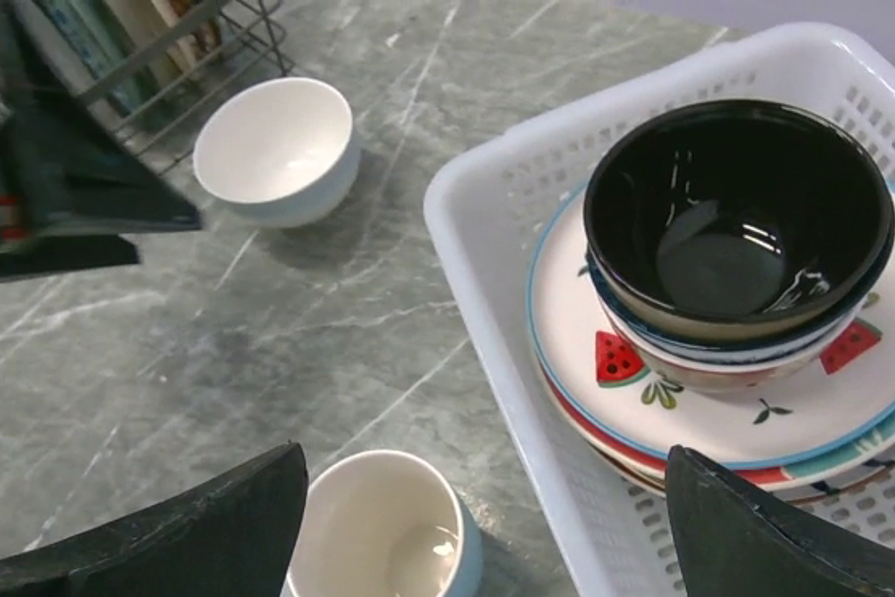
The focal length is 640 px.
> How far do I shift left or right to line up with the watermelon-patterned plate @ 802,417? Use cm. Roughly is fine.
right 14 cm
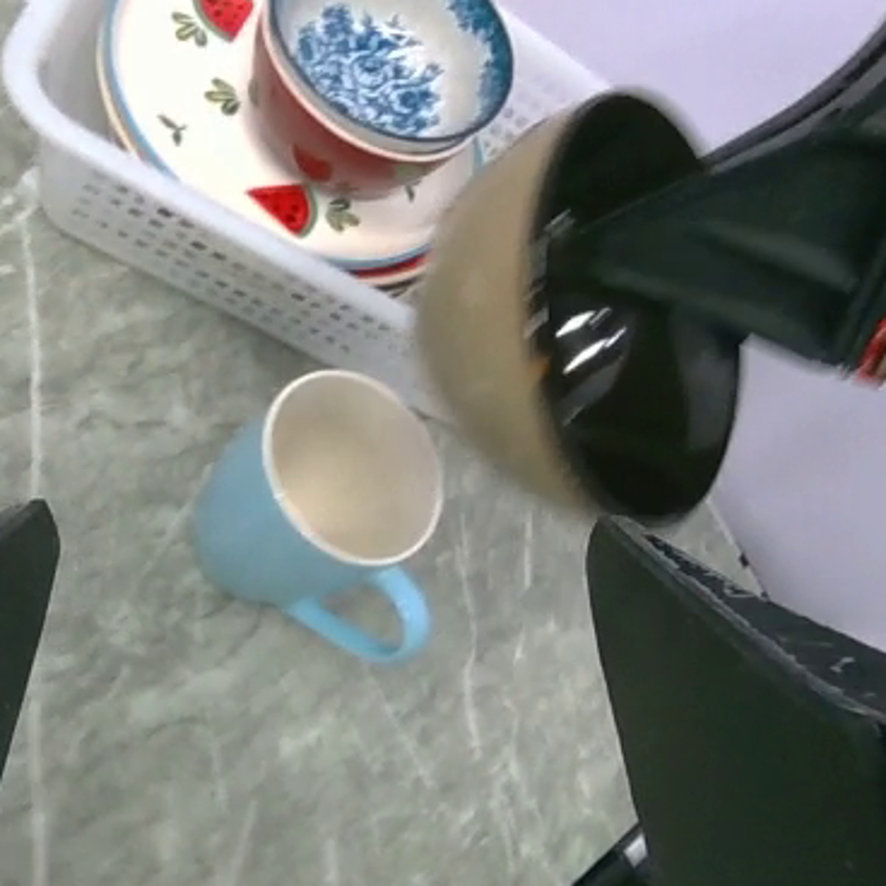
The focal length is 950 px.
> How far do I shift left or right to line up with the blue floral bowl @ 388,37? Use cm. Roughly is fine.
right 2 cm
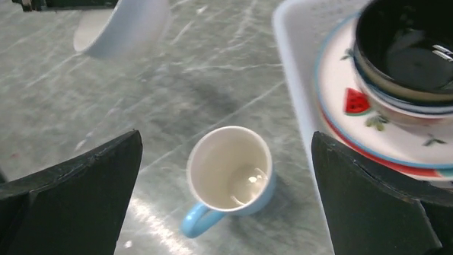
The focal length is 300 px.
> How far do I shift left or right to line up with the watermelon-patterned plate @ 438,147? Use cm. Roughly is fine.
right 19 cm
